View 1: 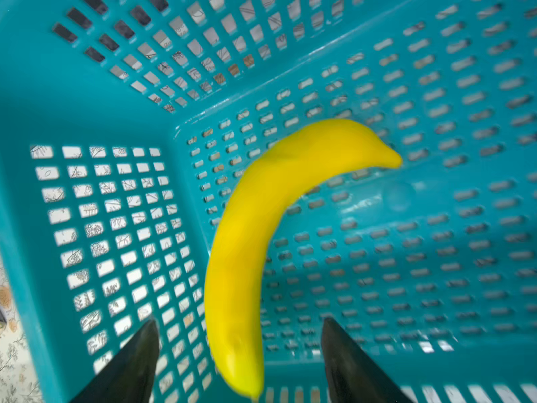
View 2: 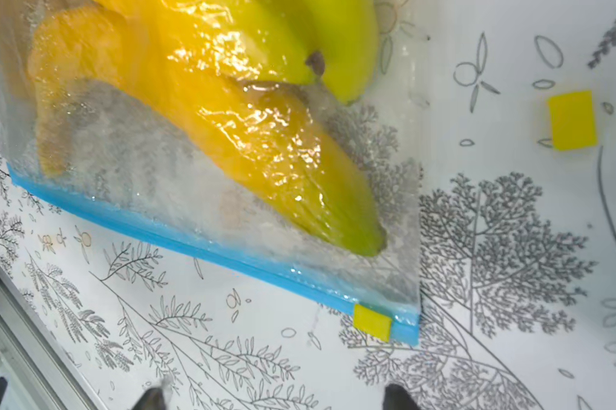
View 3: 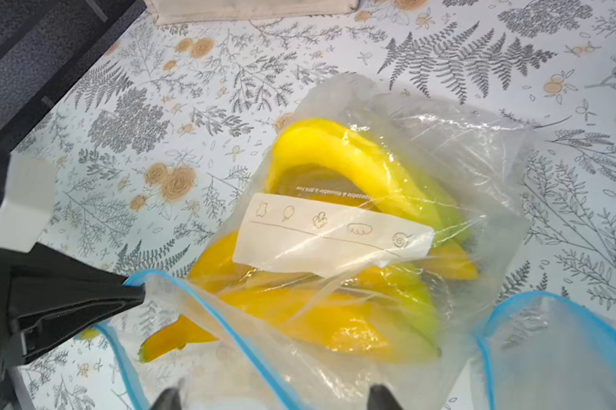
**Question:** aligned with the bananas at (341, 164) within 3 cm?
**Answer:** No.

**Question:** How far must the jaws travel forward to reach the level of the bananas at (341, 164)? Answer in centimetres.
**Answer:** 21.4 cm.

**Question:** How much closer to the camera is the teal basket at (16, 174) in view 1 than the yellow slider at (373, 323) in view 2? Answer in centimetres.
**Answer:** 3.6 cm.

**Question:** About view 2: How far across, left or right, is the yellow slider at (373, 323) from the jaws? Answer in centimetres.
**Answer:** 3.6 cm right.

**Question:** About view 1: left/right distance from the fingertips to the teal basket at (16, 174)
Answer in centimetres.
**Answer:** 10.4 cm left.

